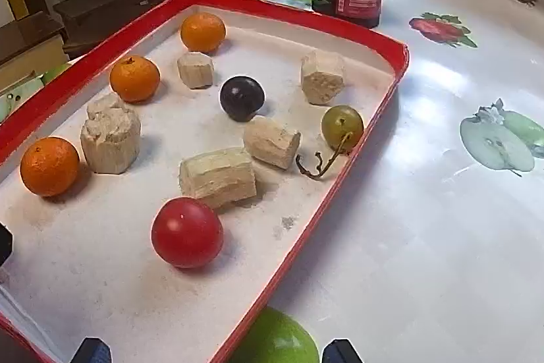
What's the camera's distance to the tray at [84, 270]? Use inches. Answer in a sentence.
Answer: The range from the camera to the tray at [84, 270] is 7.9 inches.
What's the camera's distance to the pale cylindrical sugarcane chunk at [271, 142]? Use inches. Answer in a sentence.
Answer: The range from the camera to the pale cylindrical sugarcane chunk at [271, 142] is 8.2 inches.
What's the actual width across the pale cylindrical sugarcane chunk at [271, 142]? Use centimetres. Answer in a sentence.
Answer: The true width of the pale cylindrical sugarcane chunk at [271, 142] is 3.1 centimetres.
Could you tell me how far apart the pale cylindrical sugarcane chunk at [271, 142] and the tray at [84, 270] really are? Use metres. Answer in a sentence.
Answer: The vector from the pale cylindrical sugarcane chunk at [271, 142] to the tray at [84, 270] has a length of 0.118 metres.
